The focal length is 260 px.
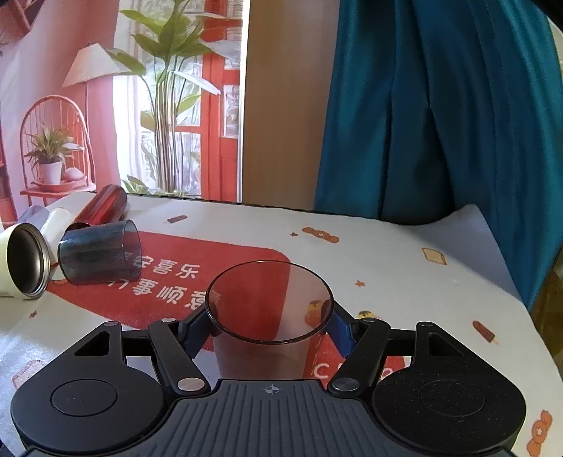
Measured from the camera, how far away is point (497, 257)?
0.31 meters

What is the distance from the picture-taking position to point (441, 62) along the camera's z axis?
234mm

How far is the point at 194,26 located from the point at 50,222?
591 millimetres

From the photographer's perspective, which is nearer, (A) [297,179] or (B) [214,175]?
(A) [297,179]

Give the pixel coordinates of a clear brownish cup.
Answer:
(269, 316)

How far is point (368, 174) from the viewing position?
0.43 m

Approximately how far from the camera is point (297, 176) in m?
0.54

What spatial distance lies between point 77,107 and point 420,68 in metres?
0.90

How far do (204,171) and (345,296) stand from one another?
562 mm

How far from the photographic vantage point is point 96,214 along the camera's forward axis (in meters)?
0.31

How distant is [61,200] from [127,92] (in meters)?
0.35

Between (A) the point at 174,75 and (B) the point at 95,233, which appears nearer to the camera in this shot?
(B) the point at 95,233

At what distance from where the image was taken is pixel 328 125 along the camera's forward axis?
0.40 m

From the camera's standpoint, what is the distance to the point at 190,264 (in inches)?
12.38

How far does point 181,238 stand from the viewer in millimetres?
370

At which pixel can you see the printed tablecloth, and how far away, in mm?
(404, 246), 380 mm

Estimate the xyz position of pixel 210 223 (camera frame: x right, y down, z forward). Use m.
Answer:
(-0.100, -0.035, 0.420)

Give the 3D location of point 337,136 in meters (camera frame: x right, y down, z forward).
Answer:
(0.109, -0.180, 0.402)

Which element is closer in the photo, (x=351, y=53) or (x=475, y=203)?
(x=351, y=53)
